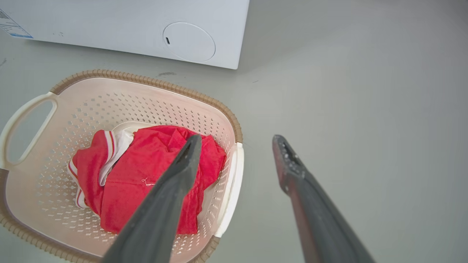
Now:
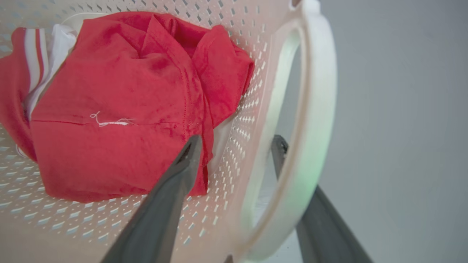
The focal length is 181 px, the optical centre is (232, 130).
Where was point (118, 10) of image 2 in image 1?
[154, 122]
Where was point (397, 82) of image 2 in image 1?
[320, 164]
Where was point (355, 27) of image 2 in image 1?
[289, 133]
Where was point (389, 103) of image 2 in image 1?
[317, 177]
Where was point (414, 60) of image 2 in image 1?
[328, 151]
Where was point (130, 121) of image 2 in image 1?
hidden
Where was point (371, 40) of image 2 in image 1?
[299, 140]
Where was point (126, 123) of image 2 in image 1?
hidden
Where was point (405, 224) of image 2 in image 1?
out of view
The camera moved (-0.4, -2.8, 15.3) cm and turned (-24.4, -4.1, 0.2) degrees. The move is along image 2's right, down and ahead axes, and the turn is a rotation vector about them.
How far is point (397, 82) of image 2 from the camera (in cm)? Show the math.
Same point in image 1: (320, 164)
Lens distortion: too large to triangulate
Depth ≈ 25.9 cm
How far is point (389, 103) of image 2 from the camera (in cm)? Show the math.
Same point in image 1: (317, 177)
Lens distortion: too large to triangulate
Depth ≈ 25.9 cm
